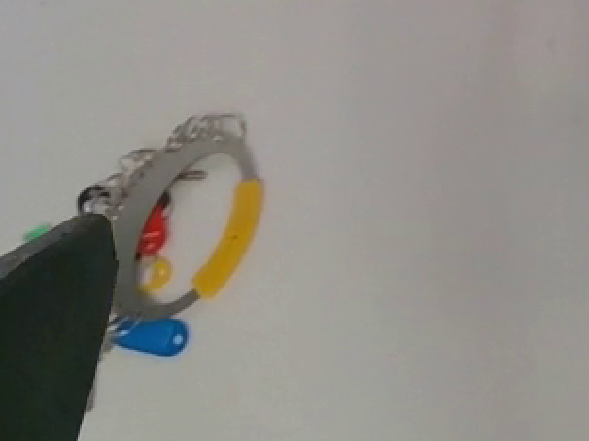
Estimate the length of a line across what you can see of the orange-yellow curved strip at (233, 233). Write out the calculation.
Physical size ≈ 8.0 cm
Edge pixels: (205, 296), (259, 179)
Size in the image = √((259 − 205)² + (296 − 179)²) = 129 px
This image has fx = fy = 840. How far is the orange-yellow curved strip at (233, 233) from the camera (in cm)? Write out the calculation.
Depth = focal length × physical size ÷ size in the image = 840 × 8.0 ÷ 129 = 52.1 cm
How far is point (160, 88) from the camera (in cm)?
59.6
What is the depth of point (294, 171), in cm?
53.4
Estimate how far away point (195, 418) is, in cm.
45.5
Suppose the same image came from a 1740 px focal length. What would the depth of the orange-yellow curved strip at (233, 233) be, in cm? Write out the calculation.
Depth = focal length × physical size ÷ size in the image = 1740 × 8.0 ÷ 129 = 107.9 cm
